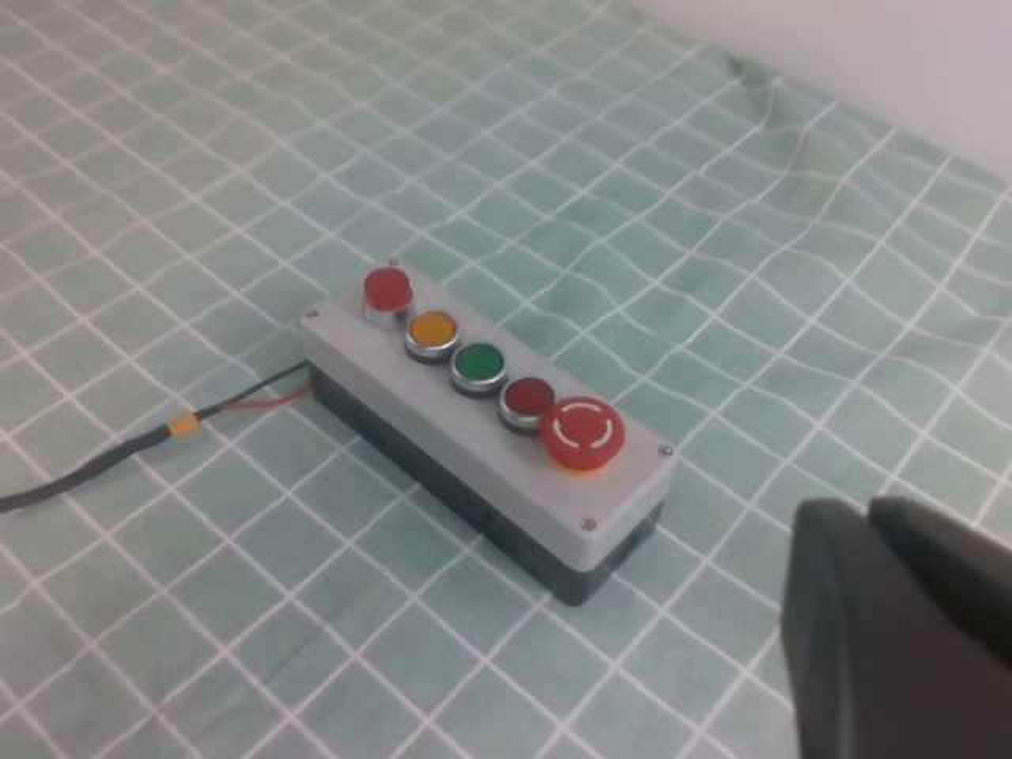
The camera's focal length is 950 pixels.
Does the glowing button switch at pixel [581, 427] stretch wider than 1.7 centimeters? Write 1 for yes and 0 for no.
1
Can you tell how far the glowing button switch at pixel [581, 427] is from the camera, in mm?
Approx. 447 millimeters
